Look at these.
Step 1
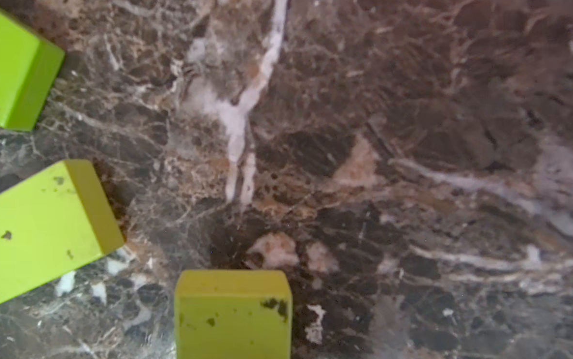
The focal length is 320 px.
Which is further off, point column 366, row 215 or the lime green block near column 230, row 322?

point column 366, row 215

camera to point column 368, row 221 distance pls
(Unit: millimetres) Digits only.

106

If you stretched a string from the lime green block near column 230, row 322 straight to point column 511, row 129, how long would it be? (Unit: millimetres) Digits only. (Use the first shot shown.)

93

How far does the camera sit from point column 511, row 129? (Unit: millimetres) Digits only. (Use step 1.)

106

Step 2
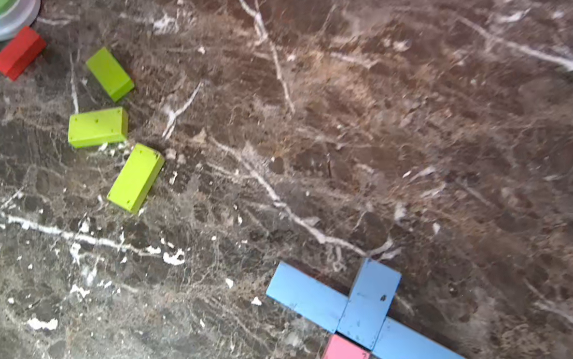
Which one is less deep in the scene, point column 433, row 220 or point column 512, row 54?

point column 433, row 220

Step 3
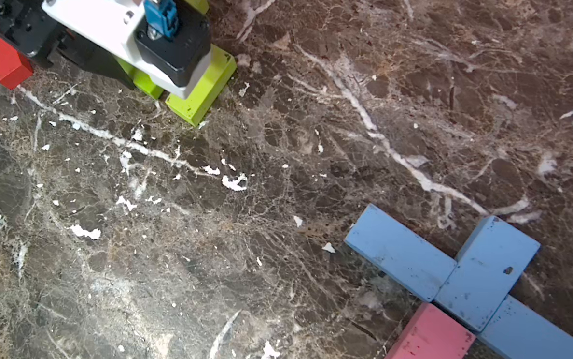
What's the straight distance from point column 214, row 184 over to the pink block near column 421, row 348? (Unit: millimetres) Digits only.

172

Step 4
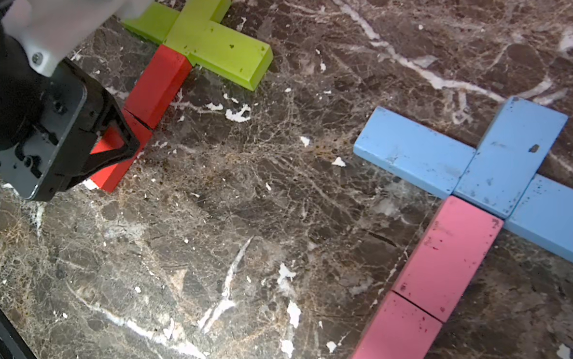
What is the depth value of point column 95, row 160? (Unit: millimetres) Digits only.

210

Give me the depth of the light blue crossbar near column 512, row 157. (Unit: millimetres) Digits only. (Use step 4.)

206

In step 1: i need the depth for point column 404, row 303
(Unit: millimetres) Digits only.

107

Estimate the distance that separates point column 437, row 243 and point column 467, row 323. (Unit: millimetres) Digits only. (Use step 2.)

60

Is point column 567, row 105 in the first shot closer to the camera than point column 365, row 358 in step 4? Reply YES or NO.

YES

